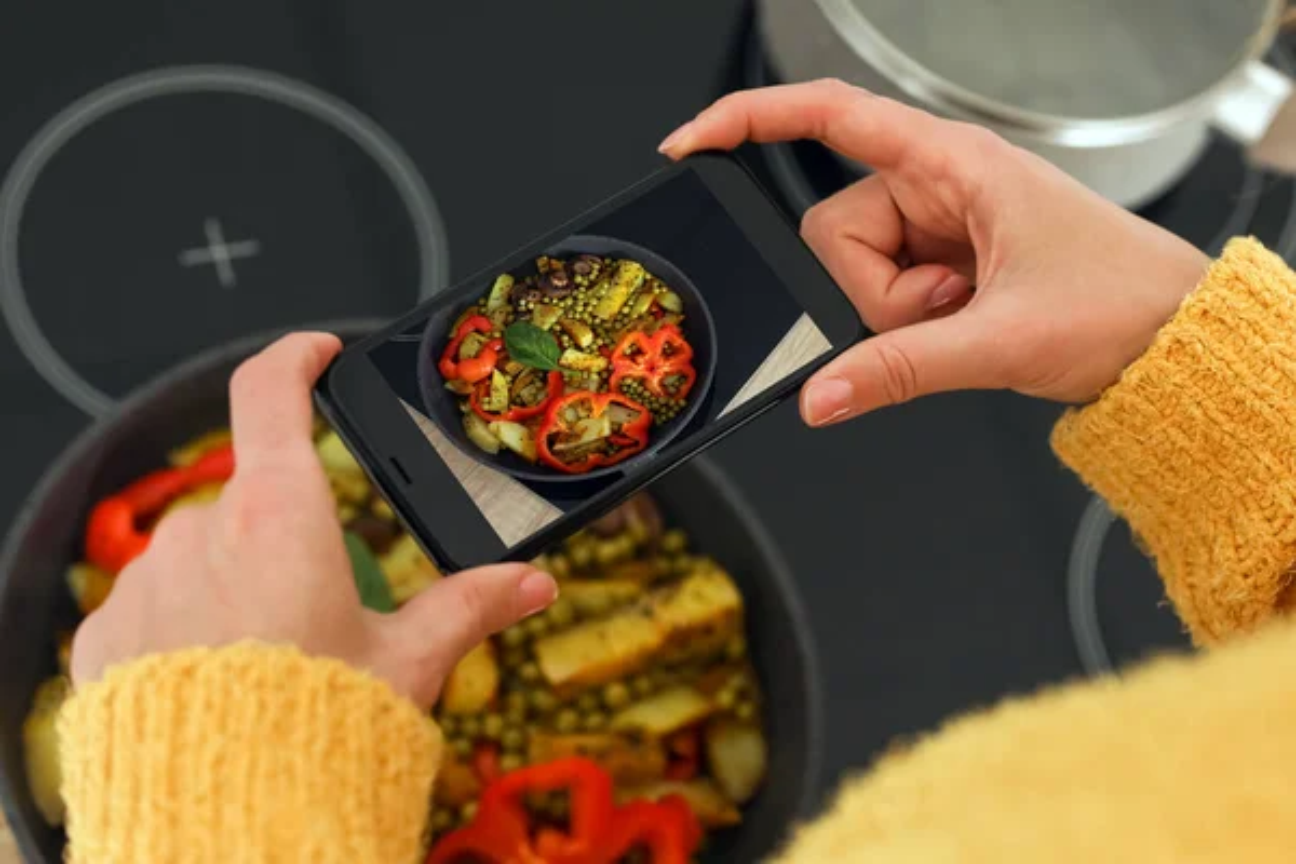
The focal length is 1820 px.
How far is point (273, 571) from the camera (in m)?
0.49
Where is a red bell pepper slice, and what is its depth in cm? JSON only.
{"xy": [145, 504], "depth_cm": 59.4}
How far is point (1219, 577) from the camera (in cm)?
49.0
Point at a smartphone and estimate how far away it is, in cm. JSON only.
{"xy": [588, 361], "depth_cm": 53.0}
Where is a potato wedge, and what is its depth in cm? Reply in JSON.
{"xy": [644, 631], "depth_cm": 60.6}
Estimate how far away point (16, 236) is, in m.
0.61
